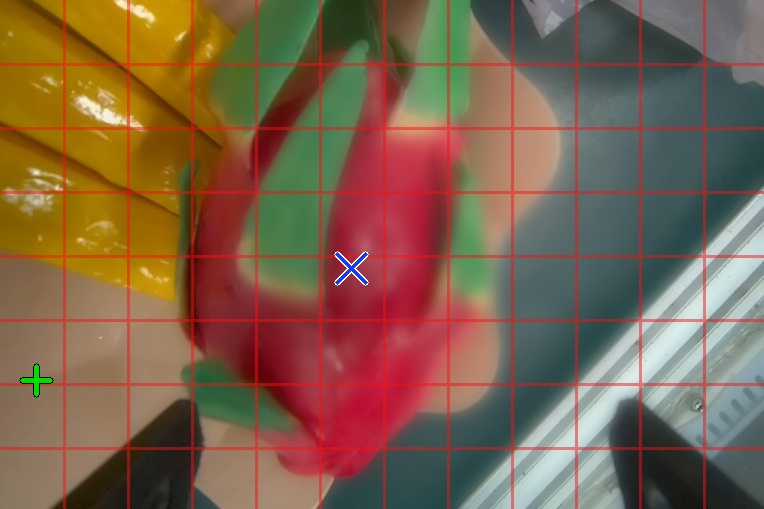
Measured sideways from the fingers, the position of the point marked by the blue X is 1.4cm to the left.
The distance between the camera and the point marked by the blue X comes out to 10.5cm.
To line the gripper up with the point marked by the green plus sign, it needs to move 14.7cm to the left.
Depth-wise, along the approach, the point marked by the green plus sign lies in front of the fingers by 5.5cm.
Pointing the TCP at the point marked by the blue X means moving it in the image up.
